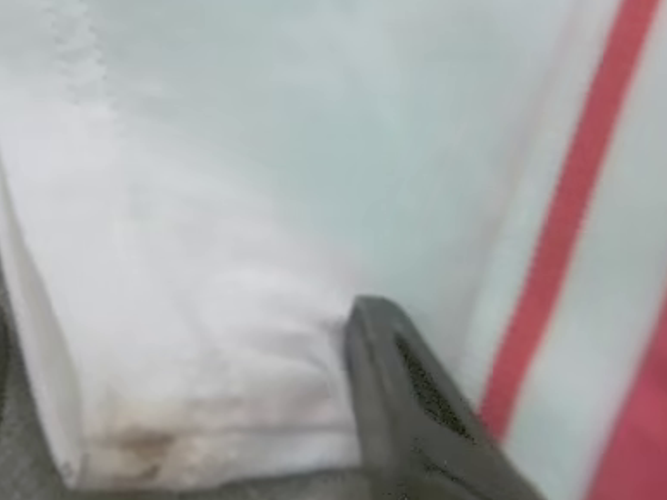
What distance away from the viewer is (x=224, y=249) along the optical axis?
0.11 meters

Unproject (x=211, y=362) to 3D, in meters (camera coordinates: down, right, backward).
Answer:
(0.013, -0.014, -0.100)

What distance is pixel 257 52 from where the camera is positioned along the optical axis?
125 millimetres

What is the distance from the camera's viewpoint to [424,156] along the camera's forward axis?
121 mm

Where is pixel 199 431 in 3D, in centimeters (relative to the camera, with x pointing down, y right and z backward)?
(2.1, -1.5, -9.5)

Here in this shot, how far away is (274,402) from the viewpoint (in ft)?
0.33

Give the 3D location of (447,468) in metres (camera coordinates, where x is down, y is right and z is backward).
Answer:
(0.020, 0.010, -0.082)

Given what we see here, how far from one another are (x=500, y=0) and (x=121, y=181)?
61 millimetres

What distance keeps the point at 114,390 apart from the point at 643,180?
0.07m

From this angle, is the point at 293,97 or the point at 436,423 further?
the point at 293,97

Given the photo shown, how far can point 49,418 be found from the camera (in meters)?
0.09

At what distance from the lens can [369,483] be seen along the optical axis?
9.5cm

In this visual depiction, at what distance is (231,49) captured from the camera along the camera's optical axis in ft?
0.41

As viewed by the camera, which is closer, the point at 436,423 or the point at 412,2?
the point at 436,423

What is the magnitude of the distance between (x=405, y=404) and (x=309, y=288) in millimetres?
26

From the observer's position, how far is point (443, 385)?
0.306ft

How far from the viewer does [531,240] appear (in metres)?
0.11
